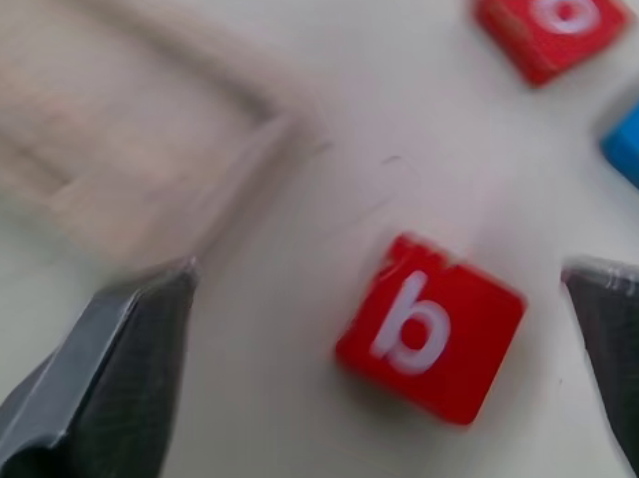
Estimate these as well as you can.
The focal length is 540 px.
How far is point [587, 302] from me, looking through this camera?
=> 9.1 centimeters.
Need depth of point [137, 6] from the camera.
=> 13.5 centimeters.
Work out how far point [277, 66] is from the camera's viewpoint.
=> 13.7 centimeters.
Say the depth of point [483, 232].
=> 13.2 centimeters.
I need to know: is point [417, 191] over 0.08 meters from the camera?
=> Yes.
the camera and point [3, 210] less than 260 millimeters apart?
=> Yes.
